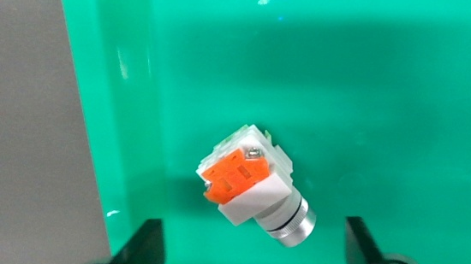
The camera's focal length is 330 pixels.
How should I move, left or right, to get my gripper in line with the green tray at (375, 35)?
Right
What up/down adjustment of the end effector, in its own frame, centers it on the green tray at (375, 35)? A rough figure will do.
10cm up
Where along the depth axis is the green tray at (375, 35), counting from the camera? A rough figure will do.
~16cm
